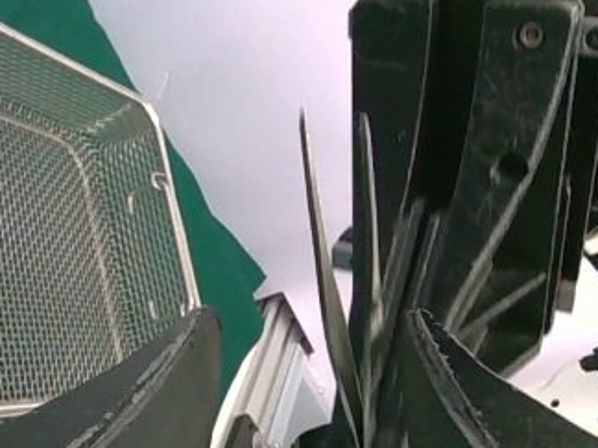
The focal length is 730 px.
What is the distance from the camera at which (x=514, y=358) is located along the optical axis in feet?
0.688

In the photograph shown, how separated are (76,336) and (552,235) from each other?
41.2cm

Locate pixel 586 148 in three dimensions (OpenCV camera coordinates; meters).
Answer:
(0.084, -0.022, 0.208)

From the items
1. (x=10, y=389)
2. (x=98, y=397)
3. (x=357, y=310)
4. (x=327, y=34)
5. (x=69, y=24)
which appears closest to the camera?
(x=98, y=397)

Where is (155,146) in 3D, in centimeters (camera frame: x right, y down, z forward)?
(-11.6, -6.3, 60.0)

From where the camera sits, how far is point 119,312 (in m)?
0.578

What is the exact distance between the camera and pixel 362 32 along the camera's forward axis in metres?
0.196

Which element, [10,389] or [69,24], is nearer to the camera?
[10,389]

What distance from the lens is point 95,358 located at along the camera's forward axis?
54.1 centimetres

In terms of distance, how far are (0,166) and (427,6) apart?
0.412 m

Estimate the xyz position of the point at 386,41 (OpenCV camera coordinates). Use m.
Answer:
(0.024, -0.049, 0.194)

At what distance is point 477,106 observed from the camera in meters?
0.183

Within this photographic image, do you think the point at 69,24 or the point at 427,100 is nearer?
the point at 427,100

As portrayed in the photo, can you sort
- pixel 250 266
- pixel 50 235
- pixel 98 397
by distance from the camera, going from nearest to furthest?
1. pixel 98 397
2. pixel 50 235
3. pixel 250 266

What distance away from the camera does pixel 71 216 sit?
1.881ft

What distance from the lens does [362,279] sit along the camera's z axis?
179mm

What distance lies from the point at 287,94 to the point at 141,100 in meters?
0.216

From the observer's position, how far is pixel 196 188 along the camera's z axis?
2.627ft

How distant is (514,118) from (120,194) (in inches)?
18.20

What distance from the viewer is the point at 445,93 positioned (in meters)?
0.197

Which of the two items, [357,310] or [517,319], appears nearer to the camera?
[357,310]

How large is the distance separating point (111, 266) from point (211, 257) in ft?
0.642

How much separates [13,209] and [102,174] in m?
0.100
